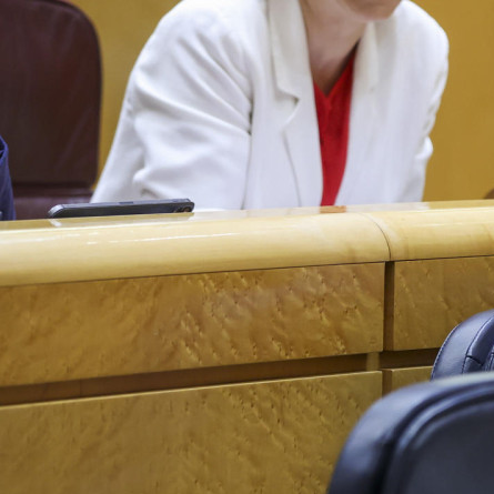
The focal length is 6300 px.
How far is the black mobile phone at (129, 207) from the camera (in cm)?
692.3
